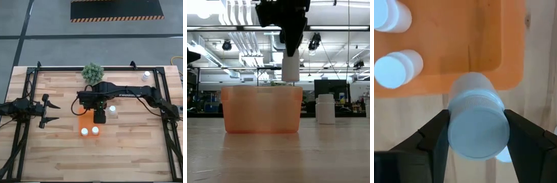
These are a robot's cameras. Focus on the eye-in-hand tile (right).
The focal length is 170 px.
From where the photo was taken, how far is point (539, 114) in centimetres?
27.0

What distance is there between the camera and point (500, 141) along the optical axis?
94mm

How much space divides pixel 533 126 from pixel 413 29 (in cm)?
21.1

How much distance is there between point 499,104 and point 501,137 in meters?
0.021

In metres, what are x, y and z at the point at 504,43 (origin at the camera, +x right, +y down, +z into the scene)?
(0.056, -0.069, 0.237)

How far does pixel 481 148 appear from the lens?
0.310 ft

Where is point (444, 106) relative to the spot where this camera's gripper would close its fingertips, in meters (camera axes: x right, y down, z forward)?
(-0.043, 0.006, 0.155)

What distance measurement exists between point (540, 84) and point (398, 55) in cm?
20.6

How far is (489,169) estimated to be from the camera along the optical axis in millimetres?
301

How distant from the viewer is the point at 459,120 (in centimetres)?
9.0

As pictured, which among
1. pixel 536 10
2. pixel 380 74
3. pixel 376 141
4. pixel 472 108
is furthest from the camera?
pixel 376 141

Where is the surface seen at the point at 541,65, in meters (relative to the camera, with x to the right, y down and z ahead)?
(0.114, -0.038, 0.247)

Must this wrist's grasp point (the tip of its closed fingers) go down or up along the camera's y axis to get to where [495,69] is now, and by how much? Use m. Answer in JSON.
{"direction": "up", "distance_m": 0.051}

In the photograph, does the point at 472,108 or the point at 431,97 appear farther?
the point at 431,97

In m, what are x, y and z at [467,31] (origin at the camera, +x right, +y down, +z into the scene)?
(0.003, -0.084, 0.231)

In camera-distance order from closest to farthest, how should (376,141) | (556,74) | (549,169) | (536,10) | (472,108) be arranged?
1. (549,169)
2. (472,108)
3. (536,10)
4. (556,74)
5. (376,141)

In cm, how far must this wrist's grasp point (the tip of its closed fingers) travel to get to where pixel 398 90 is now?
12.2

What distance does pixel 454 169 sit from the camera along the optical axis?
301 millimetres

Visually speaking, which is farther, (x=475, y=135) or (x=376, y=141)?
(x=376, y=141)

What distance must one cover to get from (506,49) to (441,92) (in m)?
0.117

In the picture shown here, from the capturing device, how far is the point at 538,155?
65mm

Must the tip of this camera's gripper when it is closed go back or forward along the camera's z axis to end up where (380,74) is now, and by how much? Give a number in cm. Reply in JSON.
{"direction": "forward", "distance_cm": 6.5}

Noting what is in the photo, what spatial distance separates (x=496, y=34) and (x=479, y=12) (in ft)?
0.124

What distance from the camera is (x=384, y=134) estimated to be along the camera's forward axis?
279mm

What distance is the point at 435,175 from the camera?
71 mm

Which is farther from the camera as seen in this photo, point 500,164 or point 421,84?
point 500,164

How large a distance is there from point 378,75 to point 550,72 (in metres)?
0.235
